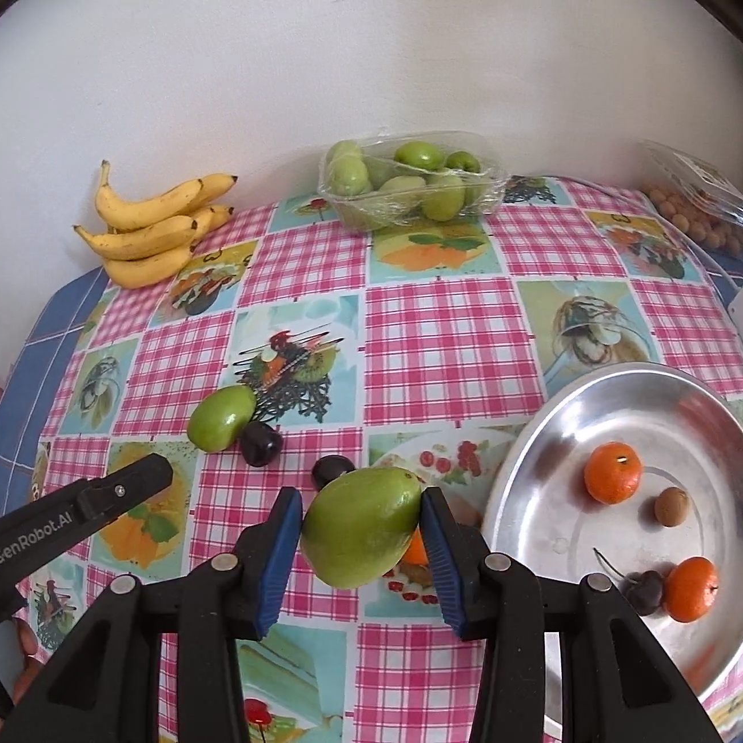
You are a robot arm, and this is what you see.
Prompt: To carry something from the mango over to the bananas, which direction in the camera image does the arm travel, left or right?
Response: Left

Prompt: A guess about which side of the bananas the plums is on turned out correct. Which side was guessed, left or right?
Response: Right

Prompt: If the robot must leave behind whichever item appears nearer the top of the photo, which of the bananas or the mango does it take?
Response: The mango

Prompt: In a left-to-right mirrored copy of this picture, which half holds the part of the tray located at (539, 486): right or left?
Response: Left

Prompt: Starting from the centre of the picture, which direction leads toward the tray located at (539, 486), right or left?
Response: Right

